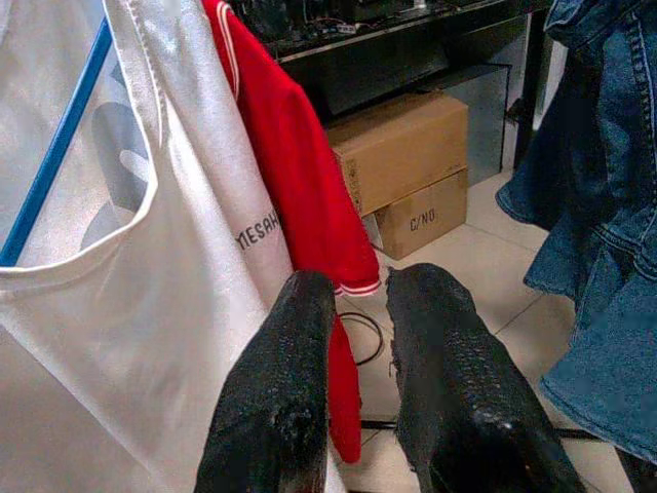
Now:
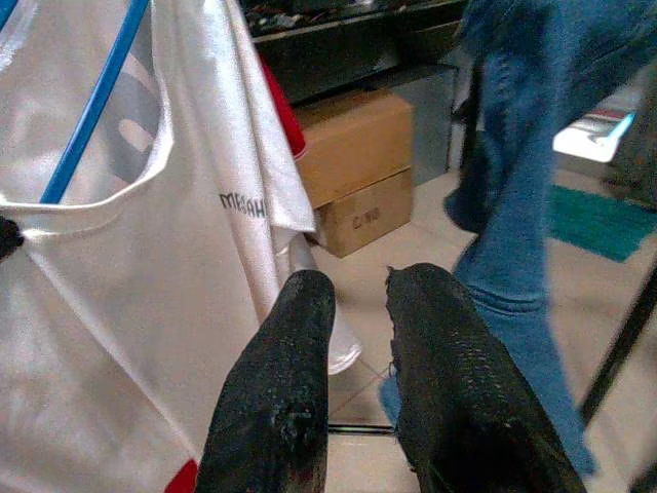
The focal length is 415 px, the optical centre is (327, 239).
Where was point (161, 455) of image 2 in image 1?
hidden
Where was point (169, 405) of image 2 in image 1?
hidden
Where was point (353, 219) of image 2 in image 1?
[410, 221]
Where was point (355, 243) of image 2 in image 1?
[412, 245]
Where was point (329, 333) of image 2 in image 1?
on the gripper
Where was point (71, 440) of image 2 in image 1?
hidden
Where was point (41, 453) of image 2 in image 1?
hidden
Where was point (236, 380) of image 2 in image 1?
on the gripper
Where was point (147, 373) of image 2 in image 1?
hidden
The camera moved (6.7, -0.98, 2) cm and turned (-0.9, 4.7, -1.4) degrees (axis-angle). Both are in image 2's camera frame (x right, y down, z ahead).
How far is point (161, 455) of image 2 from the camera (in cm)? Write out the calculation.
In image 1: hidden, so can't triangulate
Estimated depth ≈ 31.8 cm
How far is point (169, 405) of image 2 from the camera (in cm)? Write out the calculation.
In image 1: hidden, so can't triangulate
Estimated depth ≈ 31.0 cm
